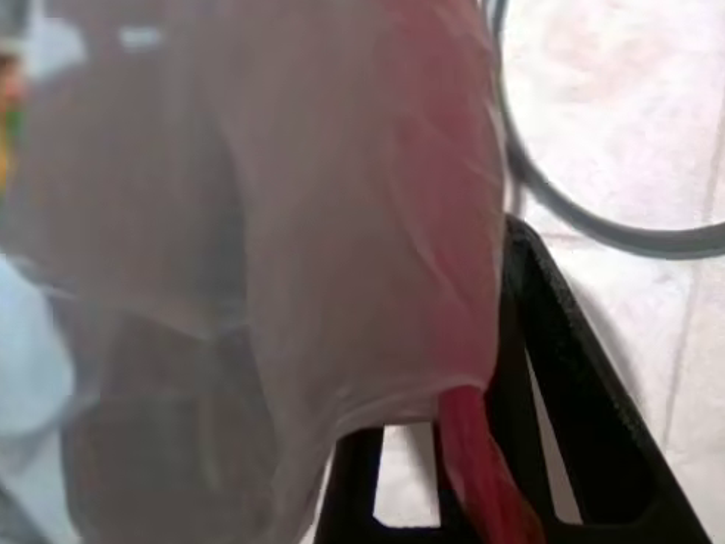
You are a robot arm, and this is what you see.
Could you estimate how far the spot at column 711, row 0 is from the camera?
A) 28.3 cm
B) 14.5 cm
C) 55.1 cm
C) 55.1 cm
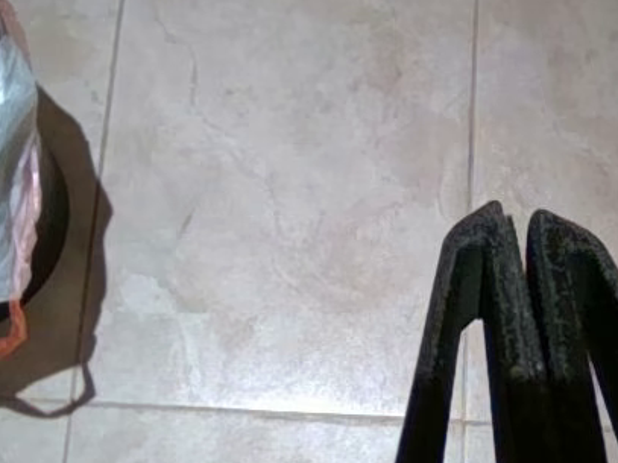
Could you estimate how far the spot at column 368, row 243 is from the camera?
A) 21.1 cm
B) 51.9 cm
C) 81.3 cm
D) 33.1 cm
C) 81.3 cm
